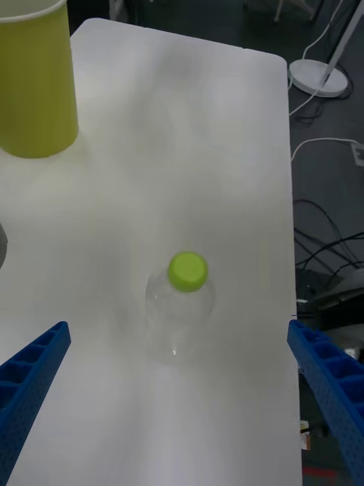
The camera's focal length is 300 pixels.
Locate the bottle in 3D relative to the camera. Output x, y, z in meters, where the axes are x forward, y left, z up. (0.245, 0.003, -0.051)
